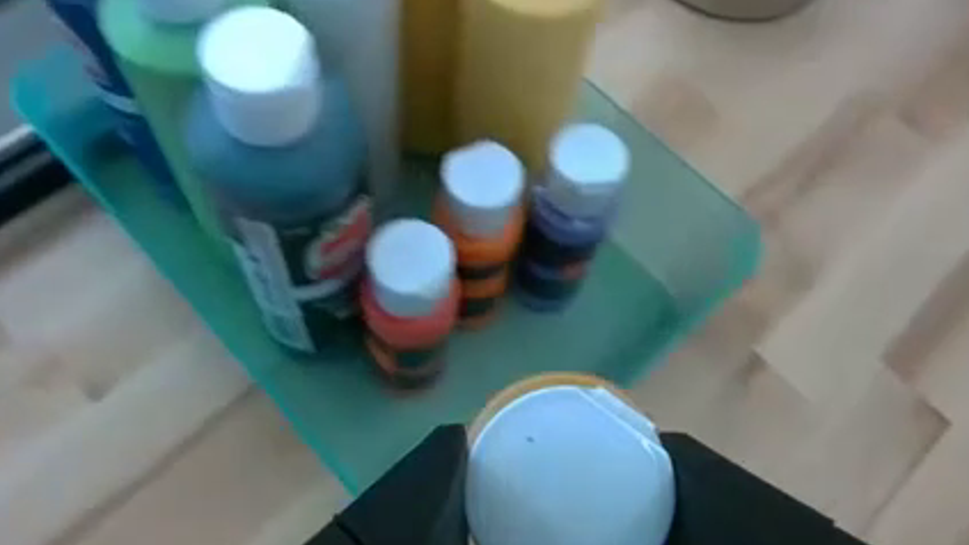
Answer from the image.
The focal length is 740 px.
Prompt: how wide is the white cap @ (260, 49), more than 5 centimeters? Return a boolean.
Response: False

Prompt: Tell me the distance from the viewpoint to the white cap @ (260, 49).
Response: 18.0 centimeters

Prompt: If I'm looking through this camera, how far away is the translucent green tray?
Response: 36.1 centimeters

